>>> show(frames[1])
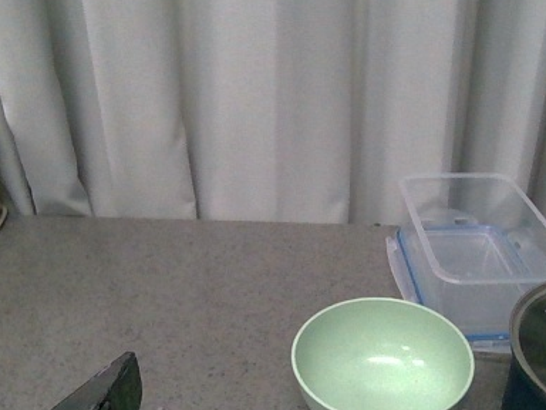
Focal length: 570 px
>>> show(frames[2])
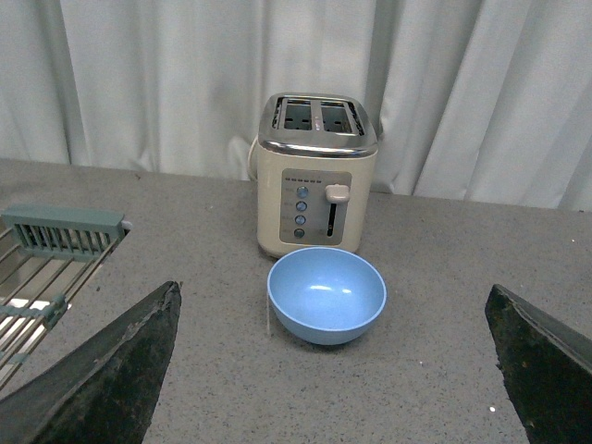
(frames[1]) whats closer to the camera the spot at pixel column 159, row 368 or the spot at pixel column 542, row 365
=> spot at pixel column 542, row 365
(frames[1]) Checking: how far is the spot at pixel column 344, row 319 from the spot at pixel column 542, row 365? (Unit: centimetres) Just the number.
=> 15.9
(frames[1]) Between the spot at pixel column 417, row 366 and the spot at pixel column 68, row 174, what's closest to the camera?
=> spot at pixel column 417, row 366
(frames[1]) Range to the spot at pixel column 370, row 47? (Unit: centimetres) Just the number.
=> 62.3
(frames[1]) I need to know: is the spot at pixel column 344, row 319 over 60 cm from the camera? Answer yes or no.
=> No
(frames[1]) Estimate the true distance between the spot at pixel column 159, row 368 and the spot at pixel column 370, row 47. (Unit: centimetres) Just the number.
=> 39.6
